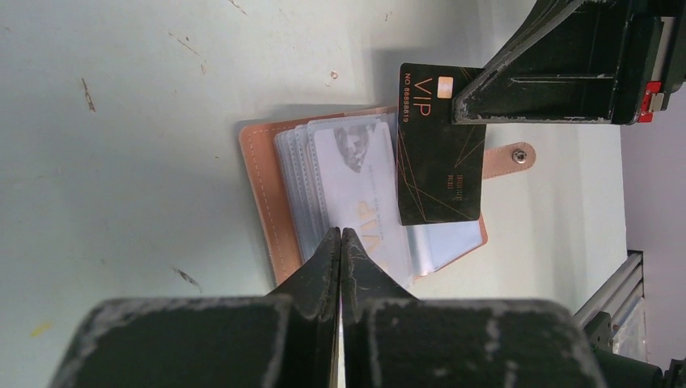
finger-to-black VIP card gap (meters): 0.077
